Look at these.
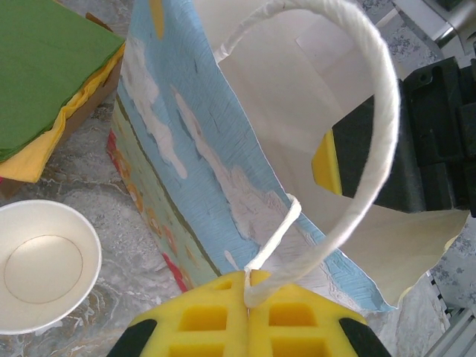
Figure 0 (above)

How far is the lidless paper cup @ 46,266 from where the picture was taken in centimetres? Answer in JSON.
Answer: {"result_cm": 27.3}
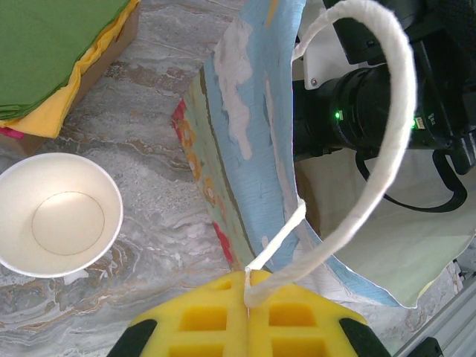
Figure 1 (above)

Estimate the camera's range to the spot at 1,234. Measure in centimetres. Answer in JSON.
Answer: {"result_cm": 19.9}
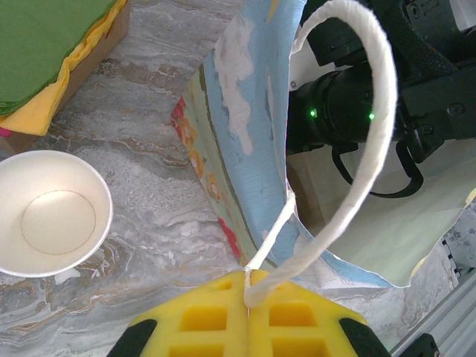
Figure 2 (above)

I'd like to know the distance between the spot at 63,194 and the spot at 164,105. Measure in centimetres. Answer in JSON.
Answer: {"result_cm": 16.0}
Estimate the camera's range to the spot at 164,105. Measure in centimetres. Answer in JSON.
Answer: {"result_cm": 37.2}
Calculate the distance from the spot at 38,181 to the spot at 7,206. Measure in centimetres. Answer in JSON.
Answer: {"result_cm": 3.0}
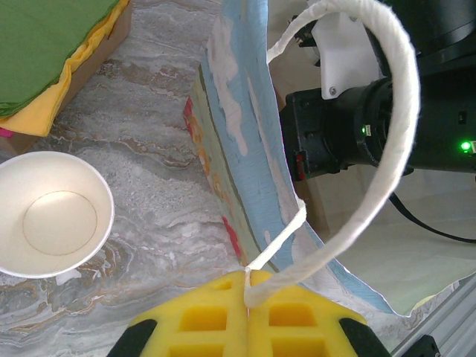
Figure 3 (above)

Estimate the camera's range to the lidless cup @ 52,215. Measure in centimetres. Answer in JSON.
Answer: {"result_cm": 27.8}
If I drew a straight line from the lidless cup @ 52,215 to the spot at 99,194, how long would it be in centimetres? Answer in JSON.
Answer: {"result_cm": 7.0}
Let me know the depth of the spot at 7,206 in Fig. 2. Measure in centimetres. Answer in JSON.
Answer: {"result_cm": 23.0}
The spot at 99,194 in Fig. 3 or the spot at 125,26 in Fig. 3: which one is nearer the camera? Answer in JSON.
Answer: {"result": "spot at 99,194 in Fig. 3"}
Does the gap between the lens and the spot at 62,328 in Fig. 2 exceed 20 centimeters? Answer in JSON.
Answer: {"result": true}
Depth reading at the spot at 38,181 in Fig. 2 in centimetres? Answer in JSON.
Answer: {"result_cm": 25.0}
